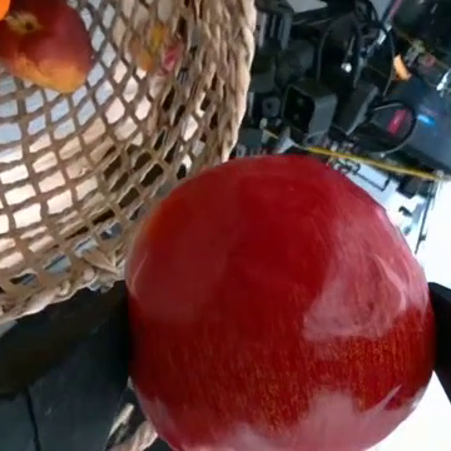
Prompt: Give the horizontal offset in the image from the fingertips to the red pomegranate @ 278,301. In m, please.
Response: 0.004 m to the left

